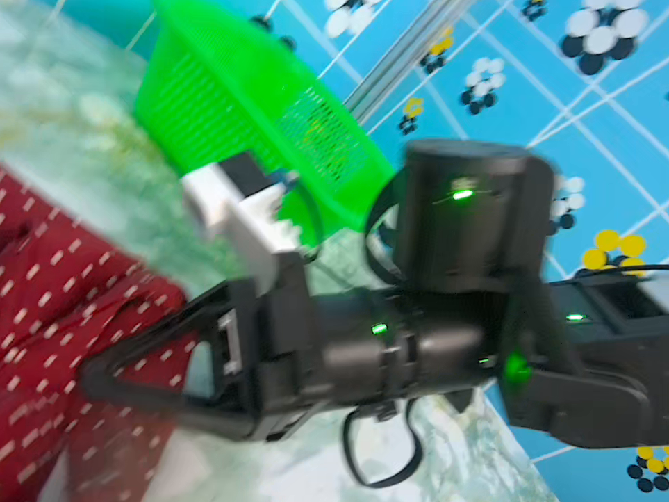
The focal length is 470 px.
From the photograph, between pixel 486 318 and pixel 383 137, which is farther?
pixel 383 137

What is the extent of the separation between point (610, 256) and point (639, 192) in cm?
8.5

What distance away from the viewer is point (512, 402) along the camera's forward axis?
0.231 meters

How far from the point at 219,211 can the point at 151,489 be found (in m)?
0.139

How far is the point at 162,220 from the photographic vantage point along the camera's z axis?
0.379 m

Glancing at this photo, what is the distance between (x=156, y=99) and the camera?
0.434 m

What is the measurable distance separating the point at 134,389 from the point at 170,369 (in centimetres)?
2.6

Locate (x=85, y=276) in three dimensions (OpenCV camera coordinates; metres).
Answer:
(-0.133, 0.012, 0.235)

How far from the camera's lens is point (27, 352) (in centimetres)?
19.1

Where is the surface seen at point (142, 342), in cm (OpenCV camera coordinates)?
(-9.2, 4.1, 21.0)

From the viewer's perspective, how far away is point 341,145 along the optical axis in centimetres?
73.0

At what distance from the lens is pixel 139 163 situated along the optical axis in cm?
41.3

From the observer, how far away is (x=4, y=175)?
236mm

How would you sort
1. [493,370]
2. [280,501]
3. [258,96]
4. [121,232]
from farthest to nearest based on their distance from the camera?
[258,96]
[121,232]
[280,501]
[493,370]

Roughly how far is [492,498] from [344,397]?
1.213 feet

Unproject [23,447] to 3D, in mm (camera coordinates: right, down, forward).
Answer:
(-117, 69, 159)

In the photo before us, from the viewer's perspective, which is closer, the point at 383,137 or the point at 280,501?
the point at 280,501

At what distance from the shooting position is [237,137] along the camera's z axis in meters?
0.401

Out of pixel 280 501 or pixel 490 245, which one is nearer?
pixel 490 245

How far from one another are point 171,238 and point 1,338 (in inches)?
7.34

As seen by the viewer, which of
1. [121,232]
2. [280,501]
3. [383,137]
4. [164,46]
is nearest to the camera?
[280,501]

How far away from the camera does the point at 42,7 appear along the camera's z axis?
45.2 centimetres

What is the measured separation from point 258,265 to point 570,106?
2.182 ft
